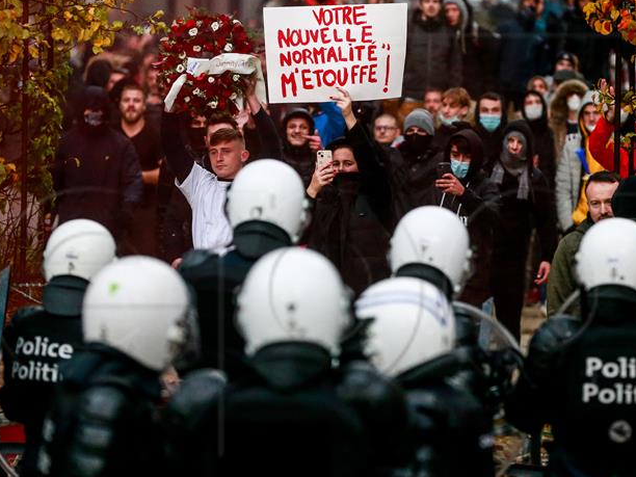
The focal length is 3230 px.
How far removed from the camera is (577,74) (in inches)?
1130

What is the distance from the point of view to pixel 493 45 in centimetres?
3074

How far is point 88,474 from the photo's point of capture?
32.8 feet

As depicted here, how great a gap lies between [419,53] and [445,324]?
1840 cm

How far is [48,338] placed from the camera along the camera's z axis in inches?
531

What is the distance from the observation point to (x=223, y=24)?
1957 centimetres

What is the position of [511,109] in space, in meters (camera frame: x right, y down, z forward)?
(1.84, -1.22, 30.63)

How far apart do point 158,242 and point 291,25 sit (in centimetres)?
154

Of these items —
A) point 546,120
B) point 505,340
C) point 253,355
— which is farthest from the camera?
point 546,120

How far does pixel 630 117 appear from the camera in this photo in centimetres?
2138

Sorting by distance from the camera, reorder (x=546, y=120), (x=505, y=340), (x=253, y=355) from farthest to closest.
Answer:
(x=546, y=120) > (x=505, y=340) > (x=253, y=355)

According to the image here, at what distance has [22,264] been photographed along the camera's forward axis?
1964 centimetres

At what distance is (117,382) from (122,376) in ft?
0.39

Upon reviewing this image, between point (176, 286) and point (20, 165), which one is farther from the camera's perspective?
point (20, 165)

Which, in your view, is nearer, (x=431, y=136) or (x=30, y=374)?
(x=30, y=374)

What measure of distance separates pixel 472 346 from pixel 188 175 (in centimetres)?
656

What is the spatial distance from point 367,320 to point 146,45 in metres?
18.7

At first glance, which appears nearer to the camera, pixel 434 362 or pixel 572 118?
pixel 434 362

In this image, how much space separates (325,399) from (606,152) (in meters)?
13.6

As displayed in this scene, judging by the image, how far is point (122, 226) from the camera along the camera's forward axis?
18.0 metres

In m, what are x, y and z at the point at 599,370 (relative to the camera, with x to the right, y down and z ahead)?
(1.05, 0.49, 12.11)

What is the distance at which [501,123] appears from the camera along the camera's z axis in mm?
23706

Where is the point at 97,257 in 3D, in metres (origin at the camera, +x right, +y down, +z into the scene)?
(-0.94, 0.08, 13.77)
